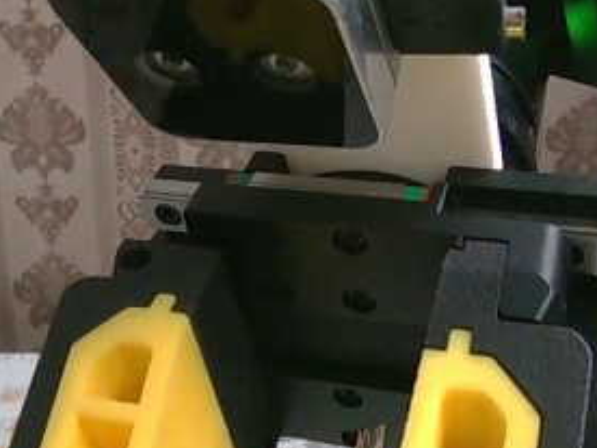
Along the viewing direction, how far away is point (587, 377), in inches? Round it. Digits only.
5
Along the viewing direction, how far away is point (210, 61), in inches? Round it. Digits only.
5
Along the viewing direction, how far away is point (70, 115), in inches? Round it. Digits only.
25
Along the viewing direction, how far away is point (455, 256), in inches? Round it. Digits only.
6
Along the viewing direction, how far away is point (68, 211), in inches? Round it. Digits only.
26
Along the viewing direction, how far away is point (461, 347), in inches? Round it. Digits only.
5
